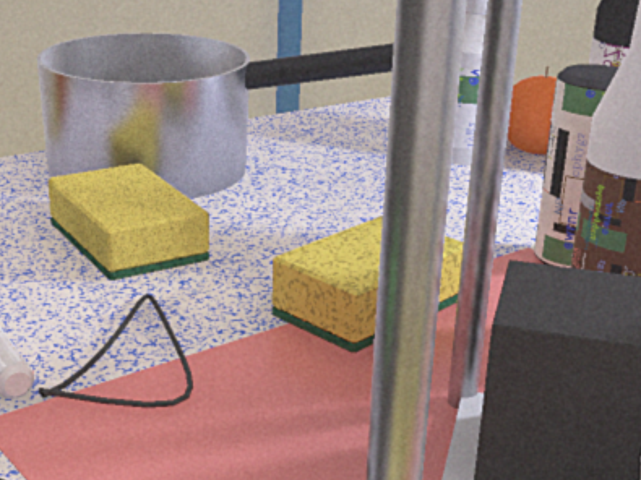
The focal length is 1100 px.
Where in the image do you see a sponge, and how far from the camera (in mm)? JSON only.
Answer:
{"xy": [129, 221], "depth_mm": 724}

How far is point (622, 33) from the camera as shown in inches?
34.98

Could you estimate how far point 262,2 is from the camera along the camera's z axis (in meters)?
2.86

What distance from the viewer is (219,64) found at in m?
0.96

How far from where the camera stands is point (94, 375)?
60.9 centimetres

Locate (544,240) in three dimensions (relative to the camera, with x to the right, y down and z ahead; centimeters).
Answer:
(15.3, 0.1, 76.1)

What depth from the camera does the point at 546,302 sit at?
0.49 meters

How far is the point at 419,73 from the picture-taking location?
255 mm

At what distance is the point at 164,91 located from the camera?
0.82 m

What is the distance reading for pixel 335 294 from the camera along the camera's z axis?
0.64m
